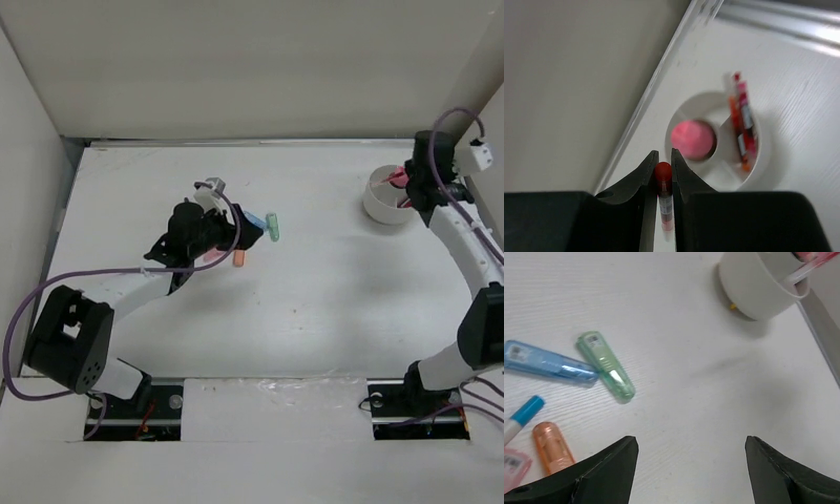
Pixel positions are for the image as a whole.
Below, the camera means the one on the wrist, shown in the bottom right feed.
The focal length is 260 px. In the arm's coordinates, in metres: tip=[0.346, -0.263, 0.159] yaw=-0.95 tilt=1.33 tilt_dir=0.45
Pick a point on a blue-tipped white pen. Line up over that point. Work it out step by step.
Blue-tipped white pen: pixel (515, 420)
Going straight down, the gripper lands at: (615, 474)
Error right in the image: about -0.094 m
Error up in the image: about 0.037 m
Image right, in the arm's axes = (cos(yaw), sin(yaw)) = (cos(-0.95), sin(-0.95)) = (0.582, -0.813)
Image up, in the arm's axes = (-sin(yaw), cos(yaw)) = (0.813, 0.582)
Move = error right * image right + error up * image up = -0.094 * (0.582, -0.813) + 0.037 * (0.813, 0.582) = (-0.025, 0.098) m
Target = tip + move = (0.346, -0.263) + (-0.025, 0.098) = (0.321, -0.165) m
Distance to move = sqrt((-0.025)^2 + 0.098^2) = 0.101 m
Lined up before the move (within 0.02 m)? 0.101 >= 0.02, so no
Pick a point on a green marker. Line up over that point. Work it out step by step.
Green marker: pixel (607, 375)
Going straight down, the gripper lands at: (615, 474)
Error right in the image: about -0.025 m
Error up in the image: about 0.103 m
Image right, in the arm's axes = (cos(yaw), sin(yaw)) = (cos(-0.95), sin(-0.95)) = (0.582, -0.813)
Image up, in the arm's axes = (-sin(yaw), cos(yaw)) = (0.813, 0.582)
Move = error right * image right + error up * image up = -0.025 * (0.582, -0.813) + 0.103 * (0.813, 0.582) = (0.069, 0.080) m
Target = tip + move = (0.346, -0.263) + (0.069, 0.080) = (0.415, -0.183) m
Distance to move = sqrt(0.069^2 + 0.080^2) = 0.106 m
Lined up before the move (within 0.02 m)? 0.106 >= 0.02, so no
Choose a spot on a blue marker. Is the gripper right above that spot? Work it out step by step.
Blue marker: pixel (546, 362)
Going straight down, the gripper lands at: (615, 474)
Error right in the image: about -0.082 m
Error up in the image: about 0.095 m
Image right, in the arm's axes = (cos(yaw), sin(yaw)) = (cos(-0.95), sin(-0.95)) = (0.582, -0.813)
Image up, in the arm's axes = (-sin(yaw), cos(yaw)) = (0.813, 0.582)
Move = error right * image right + error up * image up = -0.082 * (0.582, -0.813) + 0.095 * (0.813, 0.582) = (0.030, 0.122) m
Target = tip + move = (0.346, -0.263) + (0.030, 0.122) = (0.376, -0.141) m
Distance to move = sqrt(0.030^2 + 0.122^2) = 0.126 m
Lined up (within 0.02 m)? 0.126 >= 0.02, so no
